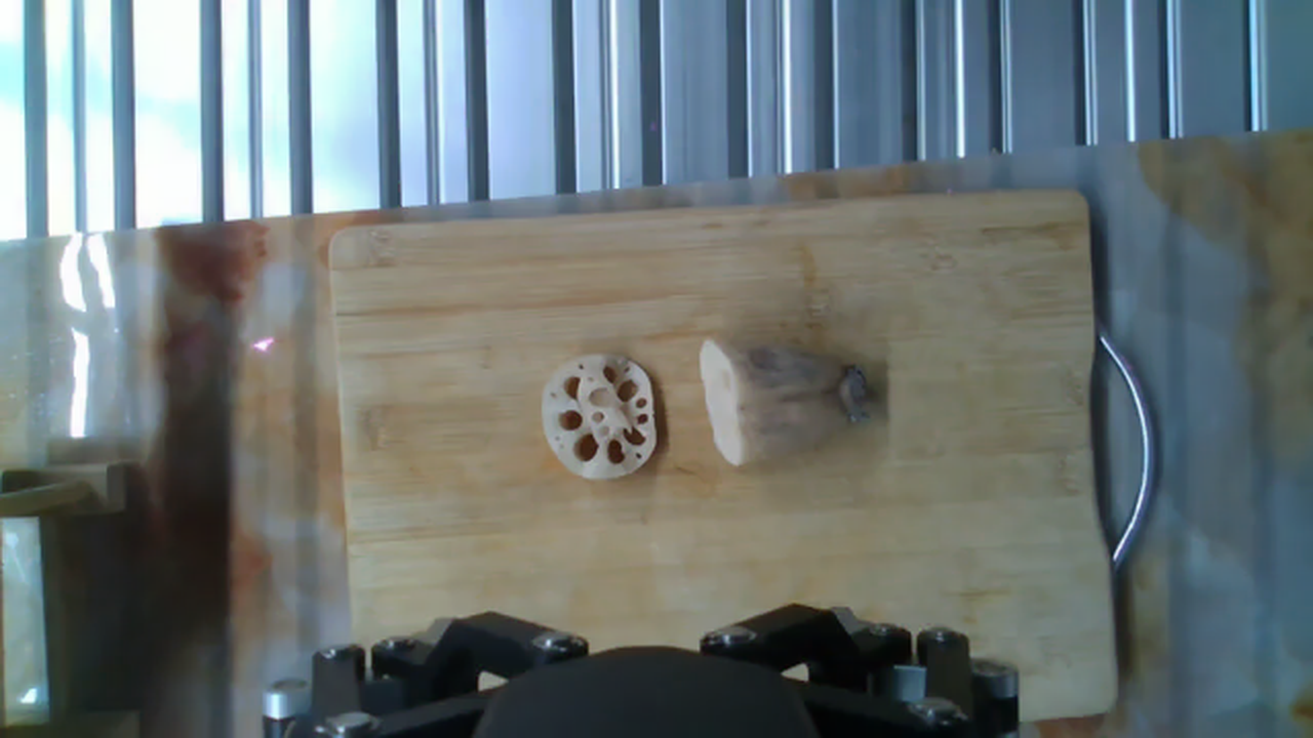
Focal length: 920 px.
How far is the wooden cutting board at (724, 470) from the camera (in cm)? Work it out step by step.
Physical span ≈ 32.8 cm
Edges: (348, 491), (1089, 451)
Span in pixels = sqrt((1089 - 348)^2 + (491 - 451)^2) = 742 px
Depth = focal length * physical span / span in pixels = 920 * 32.8 / 742 = 40.7 cm
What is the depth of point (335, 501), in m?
0.424
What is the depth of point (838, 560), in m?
0.410
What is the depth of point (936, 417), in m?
0.411
